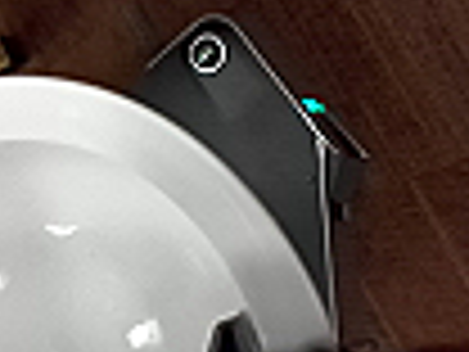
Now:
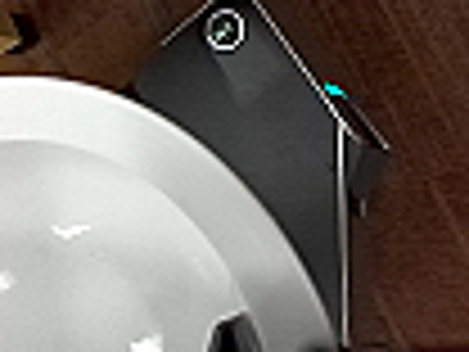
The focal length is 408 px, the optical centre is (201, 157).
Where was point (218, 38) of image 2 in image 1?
[200, 60]
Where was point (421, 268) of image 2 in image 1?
[406, 263]
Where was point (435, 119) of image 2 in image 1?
[411, 122]
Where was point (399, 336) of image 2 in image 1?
[389, 328]
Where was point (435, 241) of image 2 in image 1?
[417, 237]
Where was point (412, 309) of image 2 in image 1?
[400, 302]
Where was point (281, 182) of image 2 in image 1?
[267, 194]
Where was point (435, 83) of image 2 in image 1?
[409, 88]
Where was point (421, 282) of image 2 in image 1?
[407, 276]
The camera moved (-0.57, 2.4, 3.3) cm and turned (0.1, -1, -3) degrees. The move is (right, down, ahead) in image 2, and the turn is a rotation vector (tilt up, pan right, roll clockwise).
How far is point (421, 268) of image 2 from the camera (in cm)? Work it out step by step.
In image 1: (406, 263)
Lens distortion: small
Corrected for the turn = (406, 263) rotated by (-0.1, 1, 3) degrees = (409, 276)
Disparity in x = 409 − 421 = -12 px
Pixels from centre = 409 − 201 = 208 px
Depth = (focal length × move right − pixels from centre × move ahead) ÷ disparity = (408 × (-0.57) − 208 × 3.3) ÷ (-12) = (-232.56 − 686.4) ÷ (-12) = -918.96 ÷ (-12) = 76.6 cm
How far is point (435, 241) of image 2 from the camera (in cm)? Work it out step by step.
In image 1: (417, 237)
Lens distortion: small
Corrected for the turn = (417, 237) rotated by (-0.1, 1, 3) degrees = (422, 250)
Disparity in x = 422 − 435 = -13 px
Pixels from centre = 422 − 201 = 221 px
Depth = (focal length × move right − pixels from centre × move ahead) ÷ disparity = (408 × (-0.57) − 221 × 3.3) ÷ (-13) = (-232.56 − 729.3) ÷ (-13) = -961.86 ÷ (-13) = 74.0 cm
